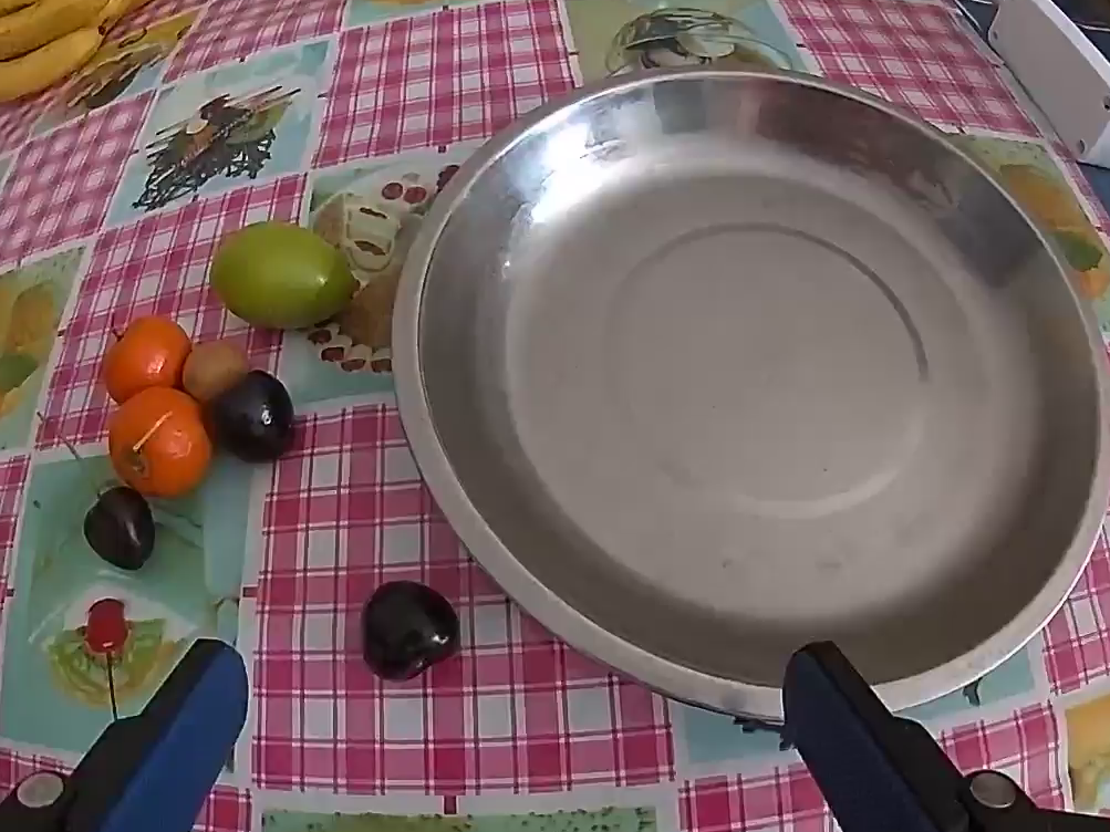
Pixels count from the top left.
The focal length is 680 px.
The dark cherry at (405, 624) lies, in relation to the brown fruit at (215, 364), on the right side of it in the image.
Looking at the image, the brown fruit at (215, 364) is positioned relative to the dark cherry in this vertical direction: up.
